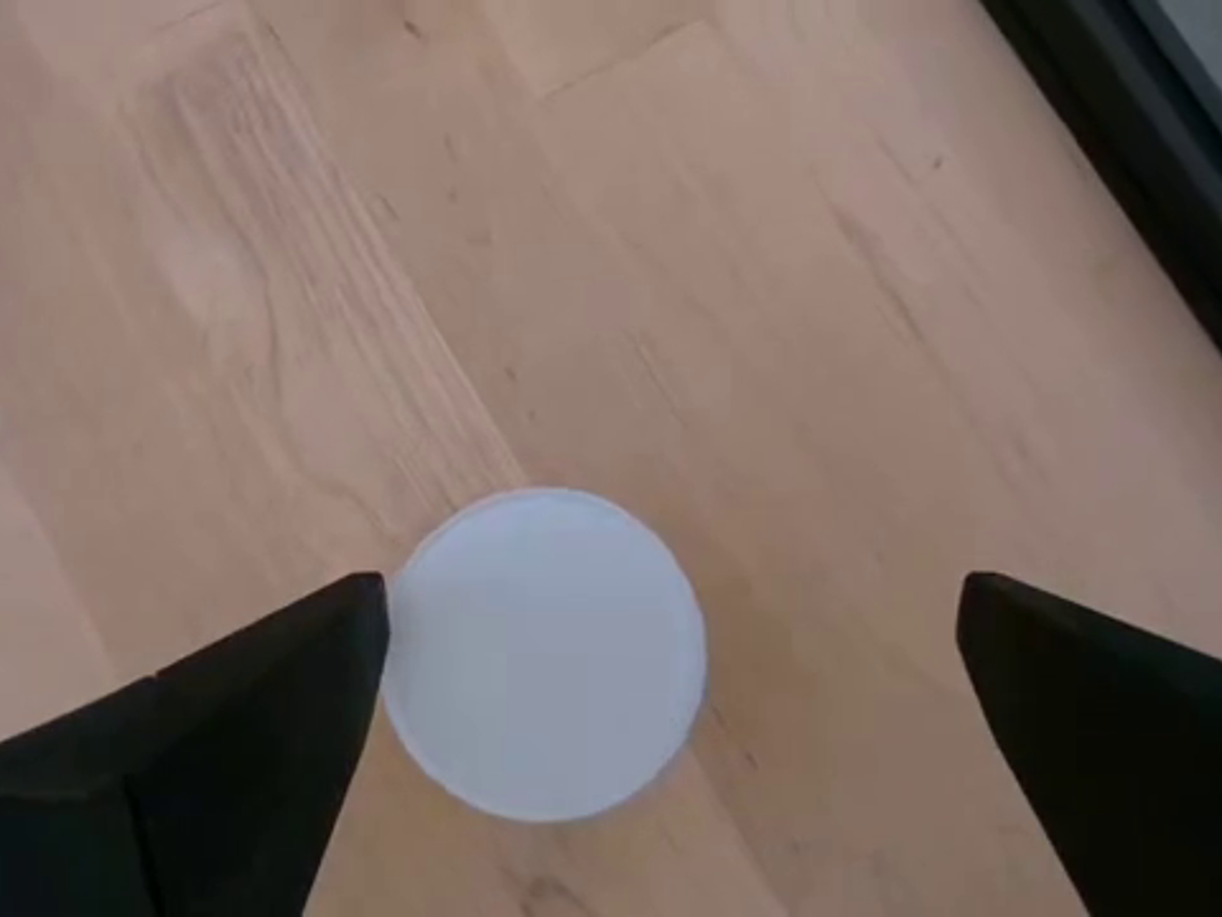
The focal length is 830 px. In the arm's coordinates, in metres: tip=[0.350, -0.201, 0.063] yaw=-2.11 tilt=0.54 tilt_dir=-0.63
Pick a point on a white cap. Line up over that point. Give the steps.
White cap: at (546, 653)
Going straight down, the gripper lands at: (669, 599)
Offset right in the picture ≈ -0.016 m
Offset up in the picture ≈ -0.008 m
Picture right, in the arm's axes = (cos(yaw), sin(yaw)) = (cos(-2.11), sin(-2.11)) = (-0.513, -0.858)
Picture up, in the arm's axes = (-sin(yaw), cos(yaw)) = (0.858, -0.513)
Move = offset right × picture right + offset up × picture up = -0.016 × (-0.513, -0.858) + (-0.008) × (0.858, -0.513) = (0.001, 0.018) m
Goal = tip + move = (0.350, -0.201) + (0.001, 0.018) = (0.351, -0.183) m
Distance to move = √(0.001² + 0.018²) = 0.018 m
Lined up before moving (within 0.02 m)? 0.018 < 0.02, so yes
